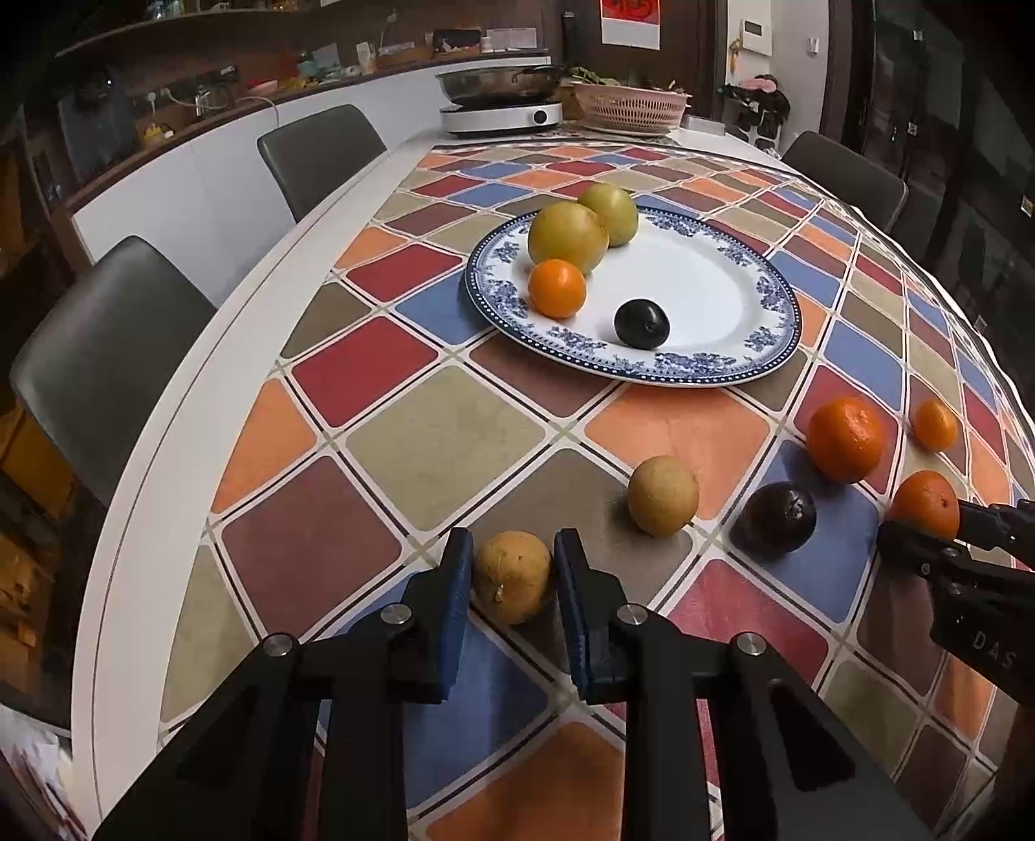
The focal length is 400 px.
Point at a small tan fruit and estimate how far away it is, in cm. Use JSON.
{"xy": [512, 573], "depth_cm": 10.5}
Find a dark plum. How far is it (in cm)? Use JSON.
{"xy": [778, 518], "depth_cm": 11.3}
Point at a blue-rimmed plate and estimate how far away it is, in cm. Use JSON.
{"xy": [712, 305], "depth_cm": 21.3}
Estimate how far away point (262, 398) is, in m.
0.195
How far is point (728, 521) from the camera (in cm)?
13.6
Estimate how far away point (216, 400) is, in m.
0.201
